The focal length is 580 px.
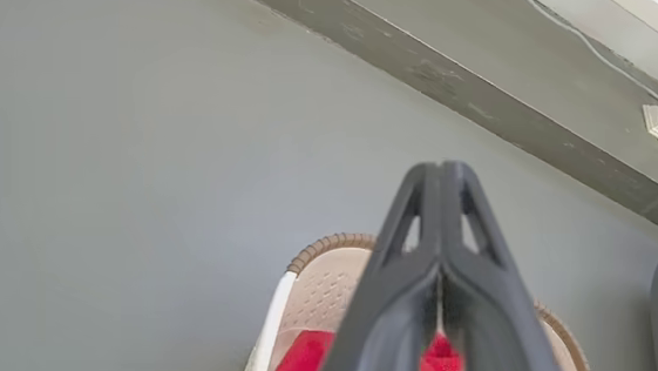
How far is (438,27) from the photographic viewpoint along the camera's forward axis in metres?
0.772

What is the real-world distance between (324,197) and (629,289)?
0.457m

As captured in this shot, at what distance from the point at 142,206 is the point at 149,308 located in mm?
95

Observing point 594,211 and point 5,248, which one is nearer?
point 5,248

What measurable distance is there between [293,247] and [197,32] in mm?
283

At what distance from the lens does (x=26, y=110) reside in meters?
0.550

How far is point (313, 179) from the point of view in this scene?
2.092 feet

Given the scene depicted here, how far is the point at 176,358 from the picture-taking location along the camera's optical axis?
489 mm

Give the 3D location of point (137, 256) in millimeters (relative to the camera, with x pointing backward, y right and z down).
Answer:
(-519, -160, 59)

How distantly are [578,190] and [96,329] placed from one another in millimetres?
658

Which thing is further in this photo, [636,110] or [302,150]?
[636,110]

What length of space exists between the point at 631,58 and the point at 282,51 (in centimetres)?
69.4

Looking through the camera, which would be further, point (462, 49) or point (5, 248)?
point (462, 49)

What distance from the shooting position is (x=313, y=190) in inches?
24.76

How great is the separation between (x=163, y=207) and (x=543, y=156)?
54.0cm

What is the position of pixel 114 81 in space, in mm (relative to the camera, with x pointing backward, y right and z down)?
(-602, -212, -105)

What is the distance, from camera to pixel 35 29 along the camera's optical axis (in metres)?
0.598

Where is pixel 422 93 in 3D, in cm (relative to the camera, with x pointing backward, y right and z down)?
(-79.0, 13.1, -13.1)

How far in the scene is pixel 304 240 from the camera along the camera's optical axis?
0.593 metres

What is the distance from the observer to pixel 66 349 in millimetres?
463

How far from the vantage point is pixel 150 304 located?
0.503 metres
